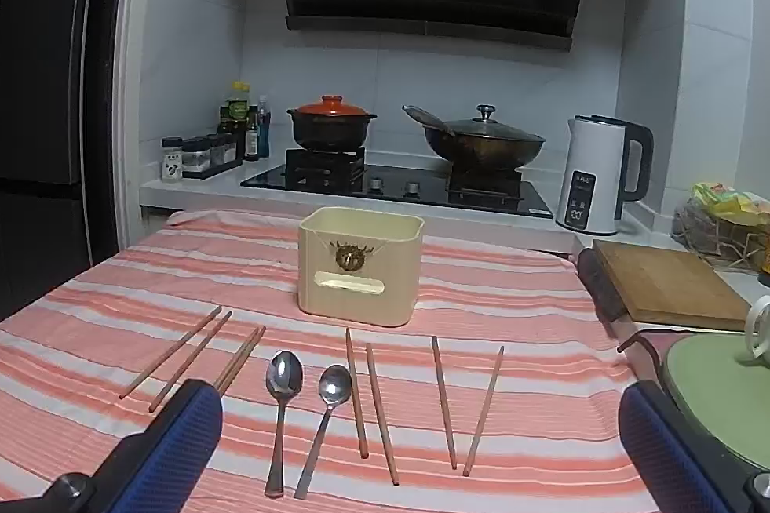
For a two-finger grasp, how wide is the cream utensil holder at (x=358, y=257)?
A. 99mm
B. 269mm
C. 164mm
C
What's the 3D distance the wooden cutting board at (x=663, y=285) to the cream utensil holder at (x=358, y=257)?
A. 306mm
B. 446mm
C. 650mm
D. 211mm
B
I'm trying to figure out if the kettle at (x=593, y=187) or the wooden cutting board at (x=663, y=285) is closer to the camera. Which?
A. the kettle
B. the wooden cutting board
B
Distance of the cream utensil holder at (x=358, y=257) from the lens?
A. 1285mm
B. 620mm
B
